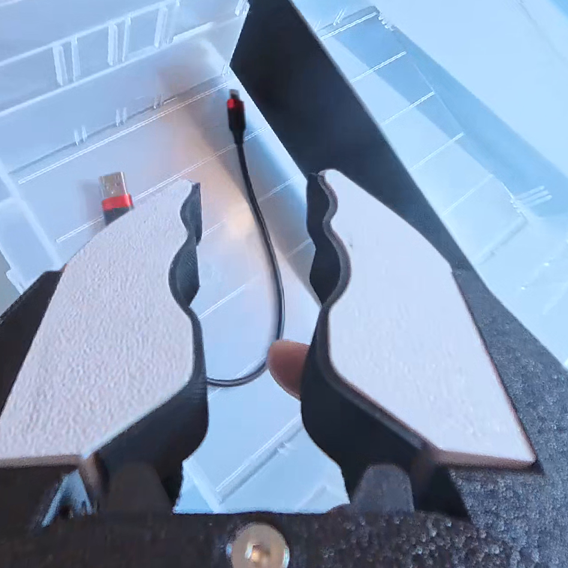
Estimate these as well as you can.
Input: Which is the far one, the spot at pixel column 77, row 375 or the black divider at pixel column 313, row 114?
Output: the black divider at pixel column 313, row 114
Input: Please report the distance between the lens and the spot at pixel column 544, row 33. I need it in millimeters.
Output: 259 mm
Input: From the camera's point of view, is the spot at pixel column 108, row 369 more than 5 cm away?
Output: yes
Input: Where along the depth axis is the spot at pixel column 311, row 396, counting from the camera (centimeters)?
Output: 8.1 cm
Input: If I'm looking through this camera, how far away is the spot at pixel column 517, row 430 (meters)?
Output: 0.071 m
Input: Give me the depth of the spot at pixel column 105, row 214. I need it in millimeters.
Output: 230 mm
